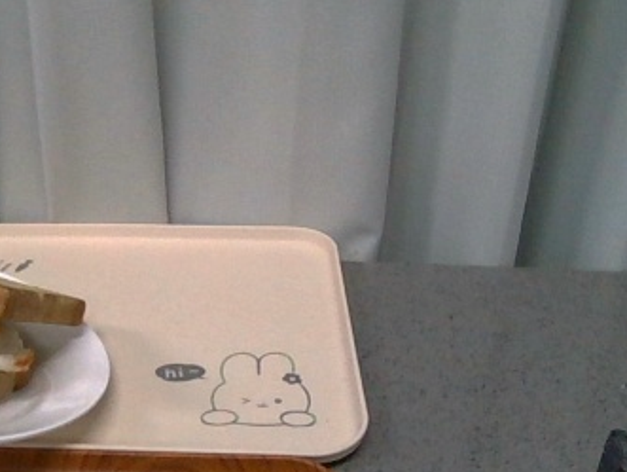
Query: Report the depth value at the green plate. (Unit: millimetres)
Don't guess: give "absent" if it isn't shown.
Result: absent
Query: Where in the image do you see the plate, and how far from the camera (in millimetres)? Don't guess: give "absent" if it isn't shown.
Result: 61,385, 448 mm
